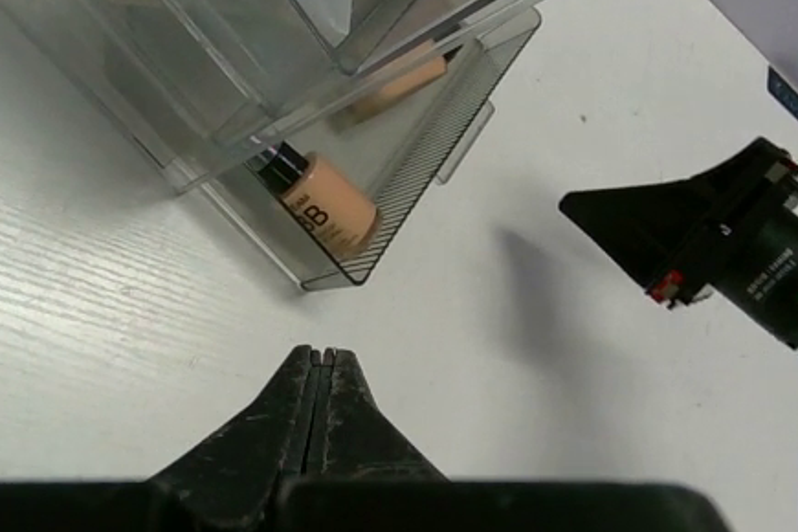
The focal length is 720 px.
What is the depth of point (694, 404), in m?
0.616
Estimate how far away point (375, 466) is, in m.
0.084
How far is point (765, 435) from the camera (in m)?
0.678
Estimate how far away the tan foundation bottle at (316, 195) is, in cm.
38.3
